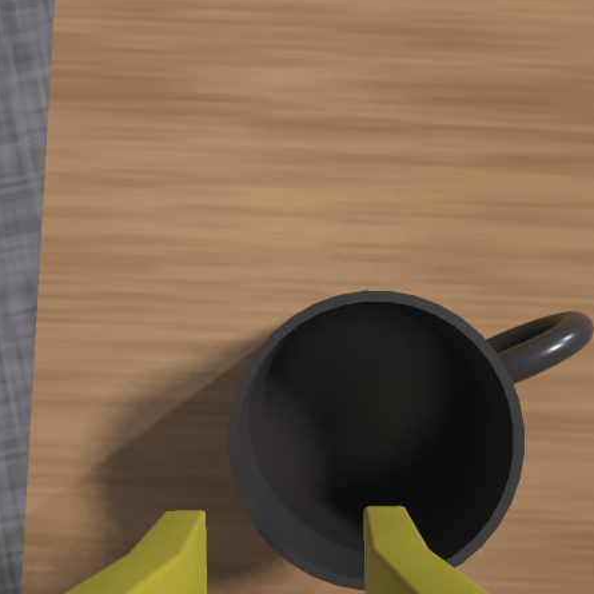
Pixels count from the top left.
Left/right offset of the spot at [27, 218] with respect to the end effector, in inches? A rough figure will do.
4 in to the left
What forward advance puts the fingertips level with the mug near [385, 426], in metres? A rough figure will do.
0.11 m
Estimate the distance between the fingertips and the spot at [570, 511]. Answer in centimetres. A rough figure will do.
16 cm
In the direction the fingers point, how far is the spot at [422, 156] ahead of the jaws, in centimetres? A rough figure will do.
12 cm
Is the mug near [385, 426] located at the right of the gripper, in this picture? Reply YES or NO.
YES
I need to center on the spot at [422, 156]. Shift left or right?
right
